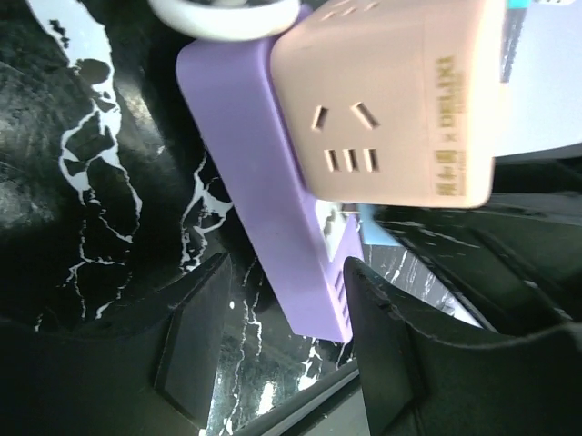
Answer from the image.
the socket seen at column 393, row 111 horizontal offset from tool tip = 2.8 centimeters to the right
